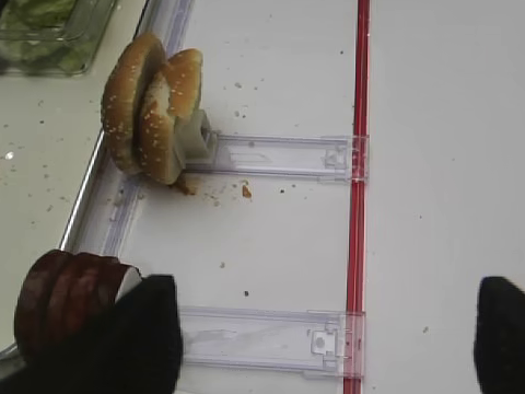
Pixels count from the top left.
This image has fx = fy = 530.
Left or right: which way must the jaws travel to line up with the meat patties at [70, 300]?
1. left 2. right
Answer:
1
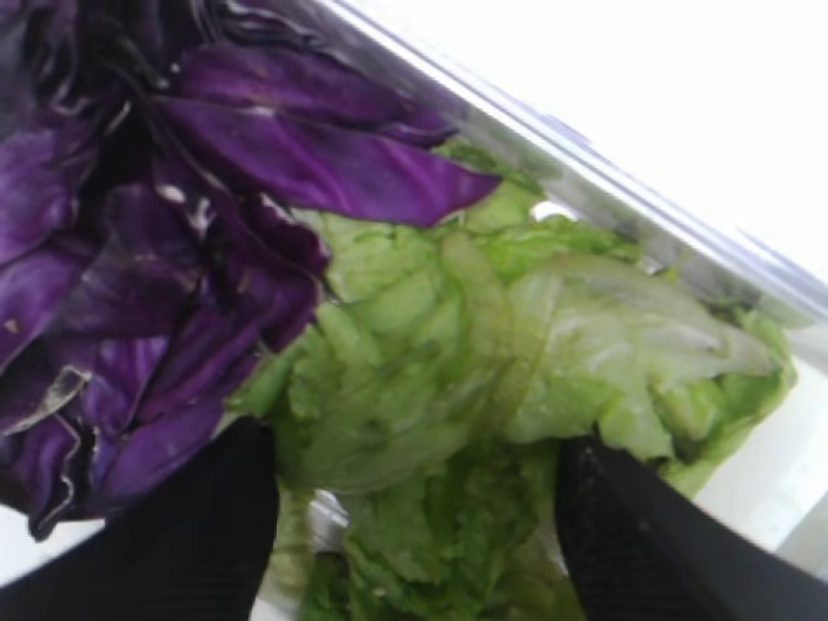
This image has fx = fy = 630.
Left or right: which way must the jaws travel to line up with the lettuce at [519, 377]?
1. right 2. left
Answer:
1
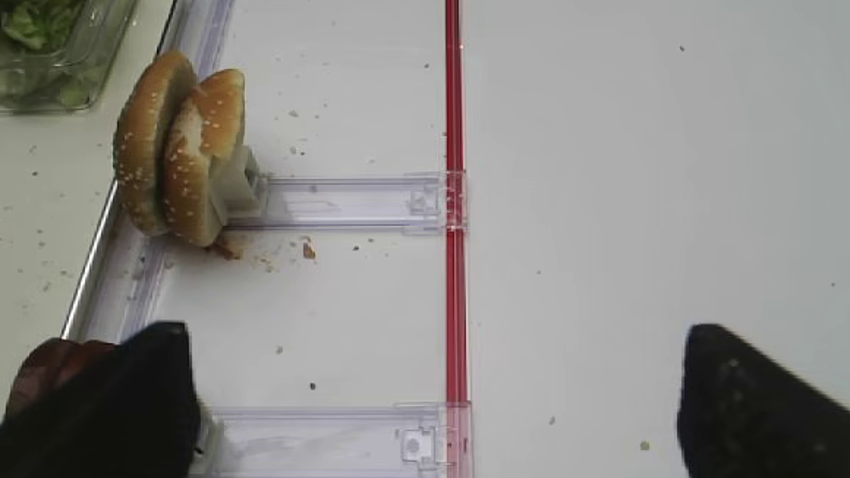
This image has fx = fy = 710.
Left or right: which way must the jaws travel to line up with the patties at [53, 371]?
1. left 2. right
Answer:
1
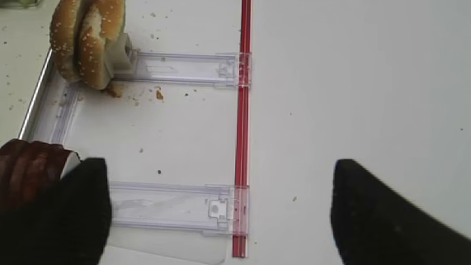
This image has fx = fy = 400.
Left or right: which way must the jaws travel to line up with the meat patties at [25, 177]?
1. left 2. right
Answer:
1
